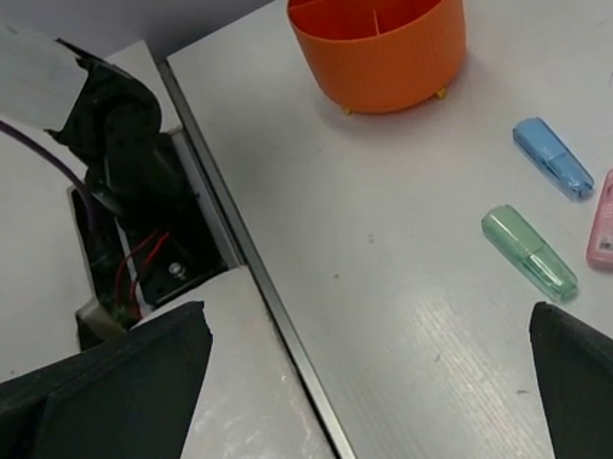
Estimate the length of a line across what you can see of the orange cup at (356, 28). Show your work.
Physical size ≈ 13.6 cm
Edges: (298, 37), (462, 13)
Apparent size = sqrt((462 - 298)^2 + (37 - 13)^2) = 166 px
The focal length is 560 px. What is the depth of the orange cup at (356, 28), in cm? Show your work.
Distance = focal length * physical size / apparent size = 560 * 13.6 / 166 = 45.9 cm
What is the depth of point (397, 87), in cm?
46.8
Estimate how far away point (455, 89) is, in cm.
51.2
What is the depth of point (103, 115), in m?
0.39
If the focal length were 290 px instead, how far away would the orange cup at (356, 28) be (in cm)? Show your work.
Distance = focal length * physical size / apparent size = 290 * 13.6 / 166 = 23.8 cm
